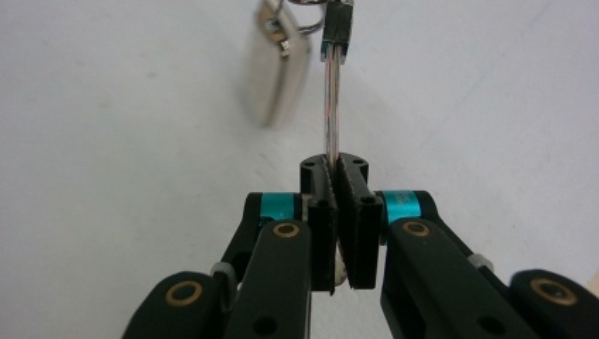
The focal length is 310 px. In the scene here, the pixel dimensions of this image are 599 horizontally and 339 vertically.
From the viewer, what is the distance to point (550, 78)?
7.73 inches

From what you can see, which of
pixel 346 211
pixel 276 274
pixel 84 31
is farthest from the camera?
pixel 84 31

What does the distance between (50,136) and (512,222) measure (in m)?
0.273

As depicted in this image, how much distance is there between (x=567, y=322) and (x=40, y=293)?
215 millimetres

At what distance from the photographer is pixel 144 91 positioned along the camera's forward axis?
0.183 meters

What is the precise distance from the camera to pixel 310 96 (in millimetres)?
187

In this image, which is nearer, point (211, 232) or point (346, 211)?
point (346, 211)

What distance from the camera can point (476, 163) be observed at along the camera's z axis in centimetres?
18.4

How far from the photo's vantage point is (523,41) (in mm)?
200

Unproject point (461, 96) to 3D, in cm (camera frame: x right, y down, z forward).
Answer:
(10.2, -4.5, 19.1)

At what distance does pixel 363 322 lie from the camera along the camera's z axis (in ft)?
0.541

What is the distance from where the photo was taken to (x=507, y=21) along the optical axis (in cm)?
20.3

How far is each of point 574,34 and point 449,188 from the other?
14.0cm

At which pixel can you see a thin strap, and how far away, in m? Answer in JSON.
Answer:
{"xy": [332, 106], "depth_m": 0.096}

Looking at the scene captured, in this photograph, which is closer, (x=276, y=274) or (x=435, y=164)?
(x=276, y=274)

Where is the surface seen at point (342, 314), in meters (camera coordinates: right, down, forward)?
(0.024, 0.078, 0.165)

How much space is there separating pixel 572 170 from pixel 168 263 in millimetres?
243

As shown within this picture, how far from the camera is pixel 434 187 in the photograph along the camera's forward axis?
180 millimetres
